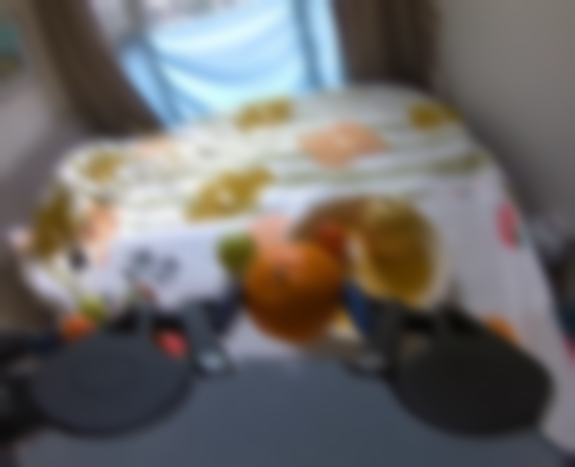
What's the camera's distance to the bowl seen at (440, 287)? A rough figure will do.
235 mm
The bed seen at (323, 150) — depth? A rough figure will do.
843 mm
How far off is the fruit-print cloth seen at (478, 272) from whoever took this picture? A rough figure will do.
264 mm
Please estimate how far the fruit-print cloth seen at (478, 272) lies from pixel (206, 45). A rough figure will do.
1651 mm
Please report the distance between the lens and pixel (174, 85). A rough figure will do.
1431 mm
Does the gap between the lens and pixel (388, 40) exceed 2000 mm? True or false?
false
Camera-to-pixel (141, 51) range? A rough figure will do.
1236 mm
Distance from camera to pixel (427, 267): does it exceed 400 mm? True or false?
false
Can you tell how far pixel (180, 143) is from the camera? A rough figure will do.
1138 mm
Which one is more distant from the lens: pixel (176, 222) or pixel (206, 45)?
pixel (206, 45)
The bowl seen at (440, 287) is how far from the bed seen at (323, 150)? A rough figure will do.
677 mm
